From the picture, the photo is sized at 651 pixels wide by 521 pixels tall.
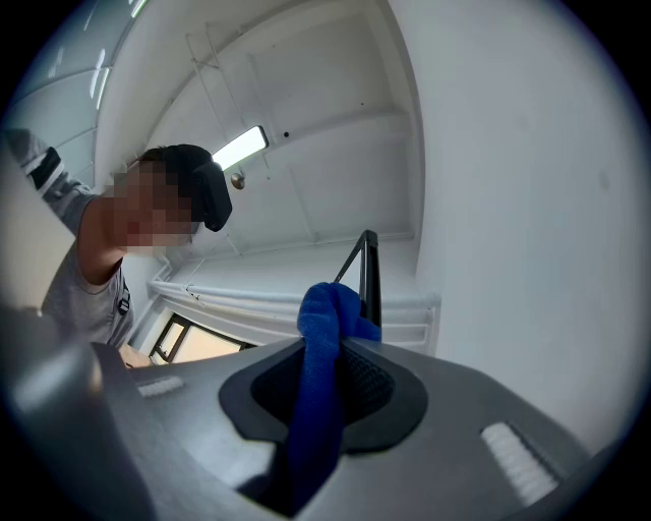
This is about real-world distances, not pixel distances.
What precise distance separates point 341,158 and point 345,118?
16.16 inches

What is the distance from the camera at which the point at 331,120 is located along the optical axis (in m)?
1.23

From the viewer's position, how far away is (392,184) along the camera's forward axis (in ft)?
5.02

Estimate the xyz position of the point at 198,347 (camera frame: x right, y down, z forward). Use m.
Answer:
(-2.171, 1.489, 1.984)

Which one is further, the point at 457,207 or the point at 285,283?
the point at 285,283

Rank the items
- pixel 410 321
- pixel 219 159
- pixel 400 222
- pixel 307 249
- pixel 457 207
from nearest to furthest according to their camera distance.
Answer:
pixel 457 207
pixel 410 321
pixel 219 159
pixel 400 222
pixel 307 249

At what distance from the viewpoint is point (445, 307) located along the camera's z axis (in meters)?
0.68

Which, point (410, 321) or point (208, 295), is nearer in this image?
point (410, 321)

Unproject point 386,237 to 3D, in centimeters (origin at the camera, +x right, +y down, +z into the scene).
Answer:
(75.9, -29.0, 186.0)

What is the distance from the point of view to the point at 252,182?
1824 mm

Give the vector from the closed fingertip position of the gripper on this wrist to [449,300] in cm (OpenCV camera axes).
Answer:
(62.0, 14.7, 52.9)

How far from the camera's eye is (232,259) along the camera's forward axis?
8.483 ft

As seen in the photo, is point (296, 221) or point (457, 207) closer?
point (457, 207)

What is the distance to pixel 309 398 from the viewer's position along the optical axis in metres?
0.08

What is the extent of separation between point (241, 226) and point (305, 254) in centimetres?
127.8

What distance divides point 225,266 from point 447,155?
10.285 feet

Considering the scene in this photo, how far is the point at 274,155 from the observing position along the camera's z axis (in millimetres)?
1554

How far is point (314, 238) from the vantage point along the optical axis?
7.340 ft

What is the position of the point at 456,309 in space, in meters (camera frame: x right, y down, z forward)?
(0.582, 0.220, 0.550)

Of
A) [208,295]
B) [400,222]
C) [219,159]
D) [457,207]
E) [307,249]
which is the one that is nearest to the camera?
[457,207]

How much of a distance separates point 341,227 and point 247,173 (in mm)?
1446

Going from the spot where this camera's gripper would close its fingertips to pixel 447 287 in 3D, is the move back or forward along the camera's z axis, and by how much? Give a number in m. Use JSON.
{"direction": "forward", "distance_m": 0.554}

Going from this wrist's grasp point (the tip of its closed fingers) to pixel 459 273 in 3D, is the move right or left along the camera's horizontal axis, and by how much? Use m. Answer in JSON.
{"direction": "right", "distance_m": 0.569}

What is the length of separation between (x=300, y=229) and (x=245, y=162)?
1.17m

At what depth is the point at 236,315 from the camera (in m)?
1.78

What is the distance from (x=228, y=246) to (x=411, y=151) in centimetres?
318.2

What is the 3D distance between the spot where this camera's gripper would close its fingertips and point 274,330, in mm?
1655
